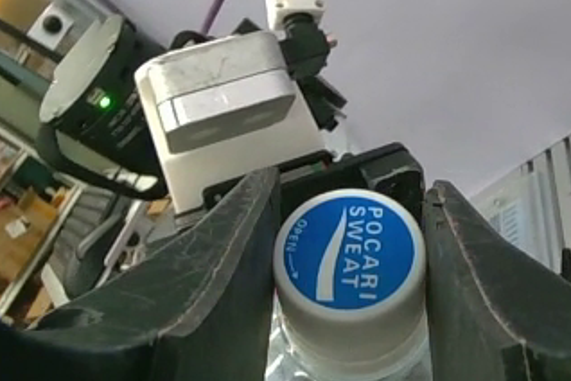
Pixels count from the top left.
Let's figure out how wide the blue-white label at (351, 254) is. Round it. About 2 centimetres.
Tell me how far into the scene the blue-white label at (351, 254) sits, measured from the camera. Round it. About 13 centimetres.
